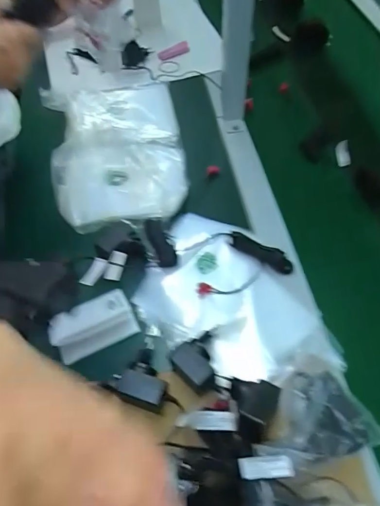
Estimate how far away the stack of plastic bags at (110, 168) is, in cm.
70.1
